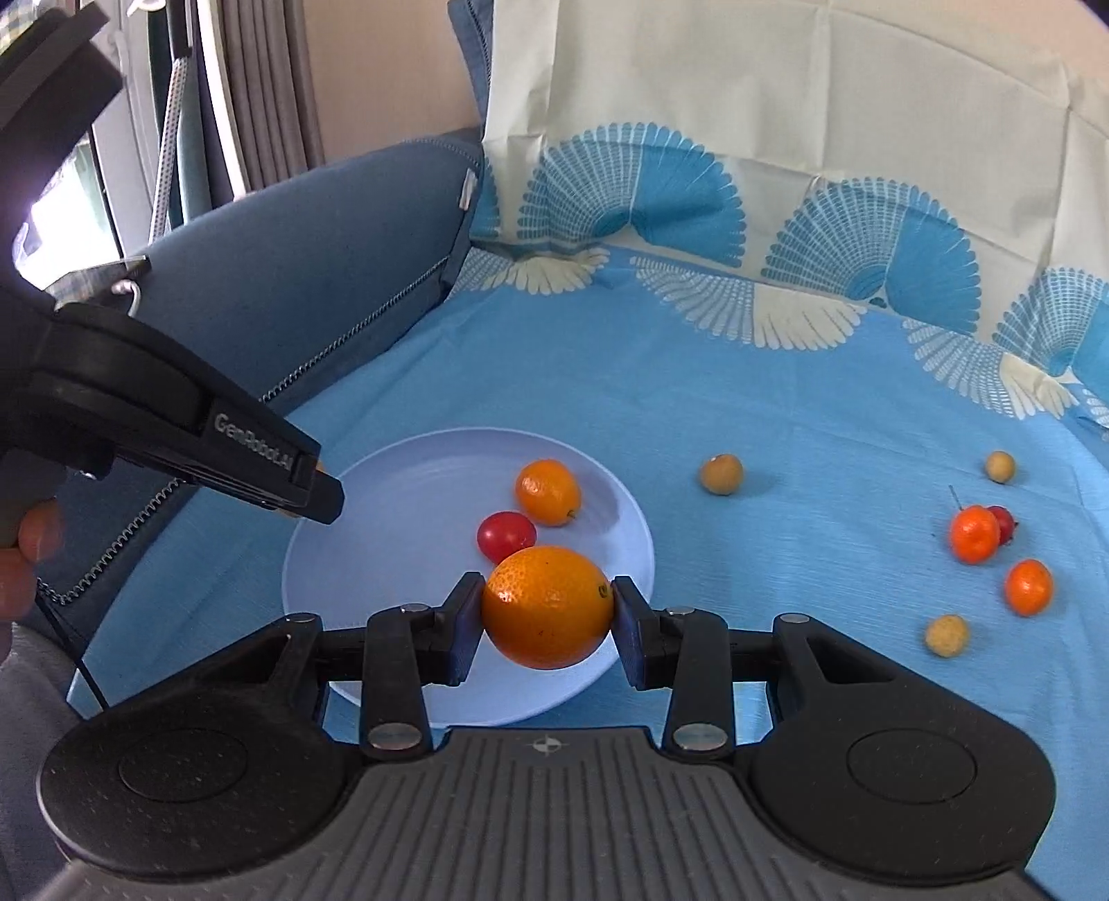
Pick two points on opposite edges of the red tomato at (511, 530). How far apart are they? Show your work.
Actual size ≈ 3.1 cm
Edges: (478, 548), (530, 520)
Apparent size = sqrt((530 - 478)^2 + (548 - 520)^2) = 59 px
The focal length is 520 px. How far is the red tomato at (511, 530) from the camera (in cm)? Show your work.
Depth = focal length * actual size / apparent size = 520 * 3.1 / 59 = 27.3 cm
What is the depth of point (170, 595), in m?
0.23
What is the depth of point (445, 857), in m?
0.04
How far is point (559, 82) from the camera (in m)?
0.46
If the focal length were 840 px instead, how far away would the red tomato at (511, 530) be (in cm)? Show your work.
Depth = focal length * actual size / apparent size = 840 * 3.1 / 59 = 44.1 cm
